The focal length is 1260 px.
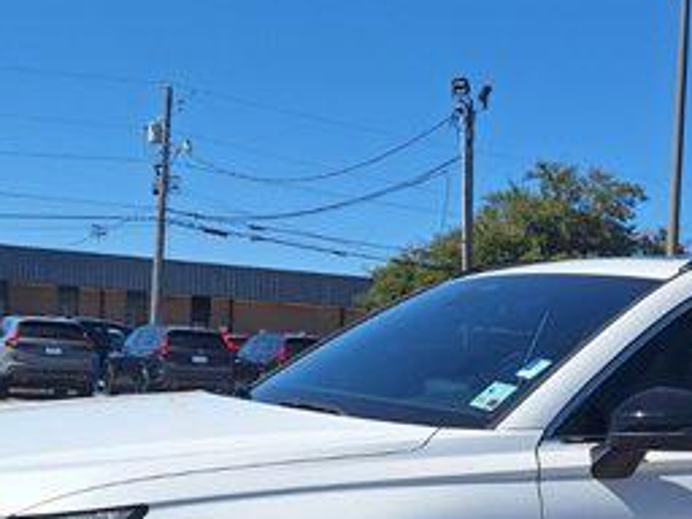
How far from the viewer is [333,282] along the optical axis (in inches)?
2890

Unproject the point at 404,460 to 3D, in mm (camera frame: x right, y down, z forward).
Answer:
(138, 482, 2984)

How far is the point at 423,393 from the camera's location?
3.51 metres

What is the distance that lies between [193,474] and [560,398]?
100 cm

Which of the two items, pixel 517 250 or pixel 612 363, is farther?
pixel 517 250

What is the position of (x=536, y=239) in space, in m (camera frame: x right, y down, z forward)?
(7.15, -0.76, 47.03)

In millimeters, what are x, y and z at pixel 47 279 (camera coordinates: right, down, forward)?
(-15126, 1163, 66368)

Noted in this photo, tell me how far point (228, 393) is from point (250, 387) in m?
0.07

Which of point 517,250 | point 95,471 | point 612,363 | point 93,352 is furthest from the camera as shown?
point 517,250

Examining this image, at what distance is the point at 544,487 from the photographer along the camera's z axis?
10.0 feet

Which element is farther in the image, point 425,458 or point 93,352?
point 93,352

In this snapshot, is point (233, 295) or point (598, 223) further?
point (233, 295)

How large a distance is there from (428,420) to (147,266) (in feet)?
221

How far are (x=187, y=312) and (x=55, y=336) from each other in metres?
45.5

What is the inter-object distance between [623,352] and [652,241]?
45774 millimetres

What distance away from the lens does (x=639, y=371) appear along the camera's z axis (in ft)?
11.1

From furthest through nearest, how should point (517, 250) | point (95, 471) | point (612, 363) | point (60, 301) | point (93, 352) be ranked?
point (60, 301) > point (517, 250) > point (93, 352) > point (612, 363) > point (95, 471)

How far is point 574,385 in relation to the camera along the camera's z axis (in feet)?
10.7

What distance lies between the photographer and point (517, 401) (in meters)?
3.23

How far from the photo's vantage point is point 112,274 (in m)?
67.9

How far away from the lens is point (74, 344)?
24238mm

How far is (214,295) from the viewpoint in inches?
2721

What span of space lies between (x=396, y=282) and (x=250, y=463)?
49819 millimetres
